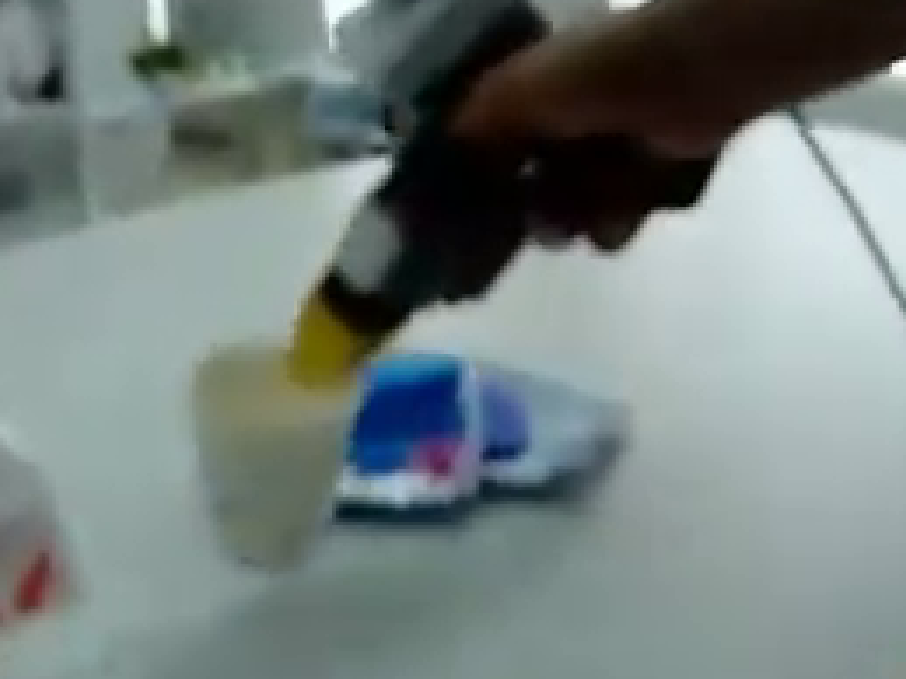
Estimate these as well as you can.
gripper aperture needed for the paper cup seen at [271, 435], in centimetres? Approximately 6.1 cm.
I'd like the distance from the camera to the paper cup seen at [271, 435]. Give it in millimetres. Roughly 291 mm from the viewpoint.
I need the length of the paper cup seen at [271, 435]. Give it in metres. Looks like 0.089 m.
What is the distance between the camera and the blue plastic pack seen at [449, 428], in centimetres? It's roughly 42.0 cm from the lens.
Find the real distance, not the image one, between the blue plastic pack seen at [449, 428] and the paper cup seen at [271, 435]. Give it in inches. Estimated: 5.9 in.
